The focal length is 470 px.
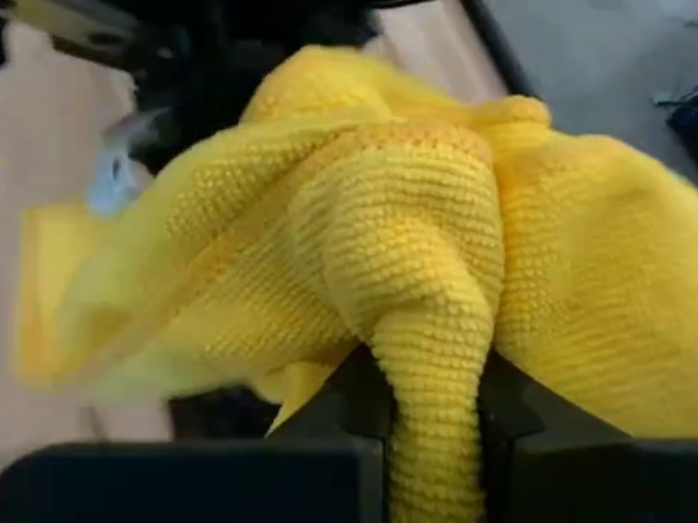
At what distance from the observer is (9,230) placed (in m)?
0.259

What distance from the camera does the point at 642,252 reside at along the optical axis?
8.5cm

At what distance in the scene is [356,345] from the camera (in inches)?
3.82

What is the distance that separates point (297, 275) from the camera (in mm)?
95

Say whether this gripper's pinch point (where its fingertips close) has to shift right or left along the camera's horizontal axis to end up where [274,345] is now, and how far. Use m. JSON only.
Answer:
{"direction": "left", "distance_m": 0.033}

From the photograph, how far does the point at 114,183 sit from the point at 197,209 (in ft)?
0.155

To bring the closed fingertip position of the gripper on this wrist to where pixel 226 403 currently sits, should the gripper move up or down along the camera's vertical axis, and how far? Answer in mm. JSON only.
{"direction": "down", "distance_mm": 61}

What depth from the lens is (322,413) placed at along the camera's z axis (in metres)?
0.064

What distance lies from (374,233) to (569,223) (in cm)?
3.8

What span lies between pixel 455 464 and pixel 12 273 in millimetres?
264

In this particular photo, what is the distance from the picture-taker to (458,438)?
0.068m

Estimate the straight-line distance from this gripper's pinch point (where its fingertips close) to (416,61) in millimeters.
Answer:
430

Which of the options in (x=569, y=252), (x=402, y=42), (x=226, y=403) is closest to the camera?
(x=569, y=252)

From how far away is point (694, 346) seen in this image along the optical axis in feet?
0.259

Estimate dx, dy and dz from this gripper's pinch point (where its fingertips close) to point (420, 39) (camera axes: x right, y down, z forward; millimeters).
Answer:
(59, -251, 385)

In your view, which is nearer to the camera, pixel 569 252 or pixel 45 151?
pixel 569 252

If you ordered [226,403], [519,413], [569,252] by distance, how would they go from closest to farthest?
[519,413] → [569,252] → [226,403]

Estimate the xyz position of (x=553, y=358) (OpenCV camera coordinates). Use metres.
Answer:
(0.038, 0.018, 0.087)

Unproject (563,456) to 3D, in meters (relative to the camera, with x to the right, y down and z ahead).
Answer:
(0.021, 0.019, 0.046)

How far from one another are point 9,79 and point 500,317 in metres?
0.325

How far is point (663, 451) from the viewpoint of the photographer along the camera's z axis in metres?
0.034

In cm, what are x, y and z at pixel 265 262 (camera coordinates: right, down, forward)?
(-1.7, 0.0, 9.8)

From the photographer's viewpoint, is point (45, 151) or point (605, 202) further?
point (45, 151)

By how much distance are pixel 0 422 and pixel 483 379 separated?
0.244 m

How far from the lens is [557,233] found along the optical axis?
86 millimetres

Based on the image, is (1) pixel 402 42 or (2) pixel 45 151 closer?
(2) pixel 45 151

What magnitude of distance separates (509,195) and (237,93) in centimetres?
7.4
